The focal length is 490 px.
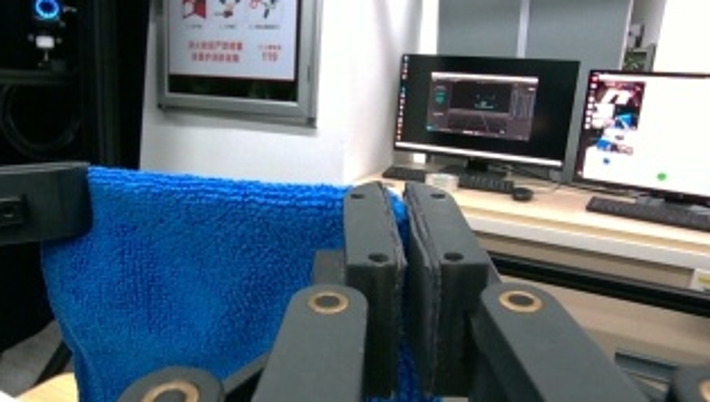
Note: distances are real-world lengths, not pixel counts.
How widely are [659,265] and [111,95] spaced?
5.160 ft

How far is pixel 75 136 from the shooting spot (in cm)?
152.2

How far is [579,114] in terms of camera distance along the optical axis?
63.28 inches

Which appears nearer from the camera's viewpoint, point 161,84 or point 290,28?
point 290,28

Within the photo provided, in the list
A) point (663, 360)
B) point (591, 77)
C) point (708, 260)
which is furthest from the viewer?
point (591, 77)

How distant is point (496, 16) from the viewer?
6.026 ft

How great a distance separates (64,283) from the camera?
181 mm

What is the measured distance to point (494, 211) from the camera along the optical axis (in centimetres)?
136.8

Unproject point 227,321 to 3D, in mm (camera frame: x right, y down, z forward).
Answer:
(-43, 41, 166)

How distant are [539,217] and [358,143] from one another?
1.934 feet

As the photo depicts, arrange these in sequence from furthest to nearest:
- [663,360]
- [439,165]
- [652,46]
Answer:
1. [652,46]
2. [439,165]
3. [663,360]

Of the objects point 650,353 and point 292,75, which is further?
point 292,75

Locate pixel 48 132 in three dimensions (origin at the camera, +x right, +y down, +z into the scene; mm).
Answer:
(-934, -211, 1475)

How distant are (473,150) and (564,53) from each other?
0.479 metres

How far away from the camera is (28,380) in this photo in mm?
1569

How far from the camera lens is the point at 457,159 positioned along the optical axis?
6.171 ft

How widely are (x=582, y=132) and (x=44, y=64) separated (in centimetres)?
164.8

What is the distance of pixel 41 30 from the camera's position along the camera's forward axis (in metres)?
1.377

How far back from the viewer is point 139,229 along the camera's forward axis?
169 millimetres

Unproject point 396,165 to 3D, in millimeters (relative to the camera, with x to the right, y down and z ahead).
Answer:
(154, -130, 1808)

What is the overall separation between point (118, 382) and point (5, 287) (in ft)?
5.424

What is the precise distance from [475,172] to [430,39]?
0.600 meters

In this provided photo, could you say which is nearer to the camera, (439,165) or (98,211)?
(98,211)
